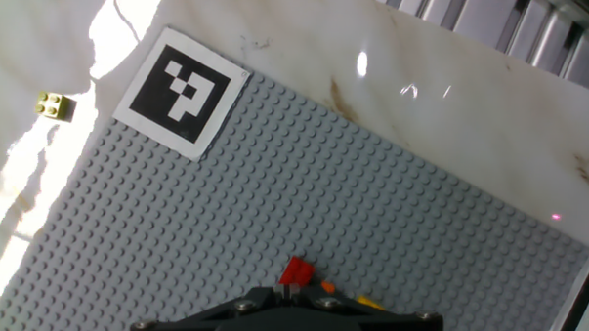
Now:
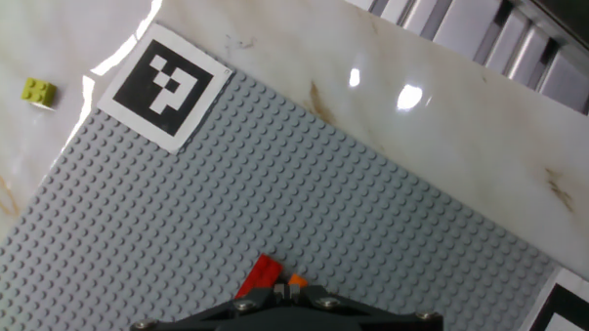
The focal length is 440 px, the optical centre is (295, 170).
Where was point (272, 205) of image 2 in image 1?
[299, 208]
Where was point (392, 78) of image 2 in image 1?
[413, 71]
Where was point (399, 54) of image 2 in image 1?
[419, 46]
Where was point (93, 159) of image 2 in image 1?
[113, 171]
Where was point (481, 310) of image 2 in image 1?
[516, 301]
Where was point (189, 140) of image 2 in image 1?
[210, 146]
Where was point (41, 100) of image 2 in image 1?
[55, 113]
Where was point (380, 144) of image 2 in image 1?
[405, 140]
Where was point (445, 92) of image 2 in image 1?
[469, 82]
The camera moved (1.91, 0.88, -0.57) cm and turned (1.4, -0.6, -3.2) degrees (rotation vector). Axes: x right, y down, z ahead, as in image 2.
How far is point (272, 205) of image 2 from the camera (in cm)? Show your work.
In image 1: (299, 208)
Lens distortion: small
With the camera's turn undone = (299, 208) rotated by (-1.4, 0.6, 3.2) degrees = (301, 219)
Disparity in x = 301 - 272 = 29 px
Pixels from centre = 301 - 295 = 6 px
Depth = (focal length * move right - pixels from centre * move ahead) / disparity = (440 * 1.91 - 6 * (-0.57)) / 29 = (840.4 - (-3.42)) / 29 = 843.82 / 29 = 29.1 cm
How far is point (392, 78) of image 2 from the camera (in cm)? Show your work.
In image 1: (413, 71)
Lens distortion: small
With the camera's turn undone = (413, 71) rotated by (-1.4, 0.6, 3.2) degrees = (422, 89)
Disparity in x = 422 - 392 = 30 px
Pixels from centre = 422 - 295 = 127 px
Depth = (focal length * move right - pixels from centre * move ahead) / disparity = (440 * 1.91 - 127 * (-0.57)) / 30 = (840.4 - (-72.39)) / 30 = 912.79 / 30 = 30.4 cm
